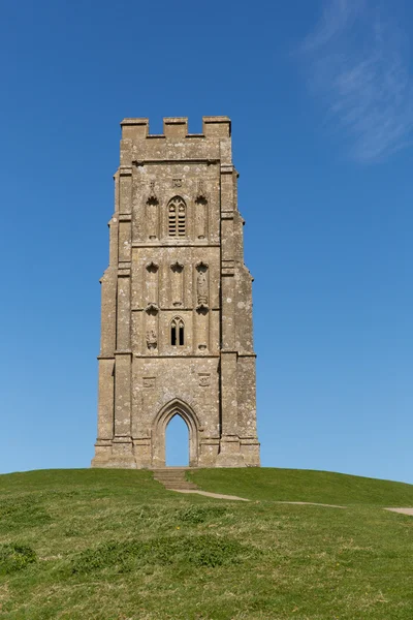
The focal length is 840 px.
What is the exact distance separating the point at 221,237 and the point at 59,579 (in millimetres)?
35420

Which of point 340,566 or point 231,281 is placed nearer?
point 340,566

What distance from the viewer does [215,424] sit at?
49219 mm

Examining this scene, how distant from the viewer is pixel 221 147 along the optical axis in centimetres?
5416

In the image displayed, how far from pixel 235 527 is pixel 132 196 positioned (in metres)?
33.6

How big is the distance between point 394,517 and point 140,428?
2413 cm

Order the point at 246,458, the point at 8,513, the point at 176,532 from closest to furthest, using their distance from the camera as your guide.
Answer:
the point at 176,532
the point at 8,513
the point at 246,458

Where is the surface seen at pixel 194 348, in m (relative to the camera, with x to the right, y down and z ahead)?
(-0.72, 2.35, 50.75)

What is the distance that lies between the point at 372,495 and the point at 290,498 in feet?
17.9

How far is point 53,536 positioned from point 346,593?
1005 centimetres

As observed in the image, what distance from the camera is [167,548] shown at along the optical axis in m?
20.5

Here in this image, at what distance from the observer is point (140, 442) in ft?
161

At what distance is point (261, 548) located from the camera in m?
20.2

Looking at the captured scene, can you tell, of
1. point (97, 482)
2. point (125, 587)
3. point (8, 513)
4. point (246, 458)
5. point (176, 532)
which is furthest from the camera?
point (246, 458)

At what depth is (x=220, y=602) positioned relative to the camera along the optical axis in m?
16.0

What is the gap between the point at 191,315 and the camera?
5134 centimetres

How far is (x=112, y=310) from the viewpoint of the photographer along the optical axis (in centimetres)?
5138

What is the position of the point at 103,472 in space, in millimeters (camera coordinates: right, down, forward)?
(-5258, 8323, 42844)

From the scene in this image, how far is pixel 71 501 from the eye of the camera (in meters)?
29.5

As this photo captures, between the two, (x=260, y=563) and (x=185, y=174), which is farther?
(x=185, y=174)

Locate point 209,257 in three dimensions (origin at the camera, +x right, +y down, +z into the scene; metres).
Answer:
(0.16, -3.25, 52.22)

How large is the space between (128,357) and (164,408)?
12.3 feet
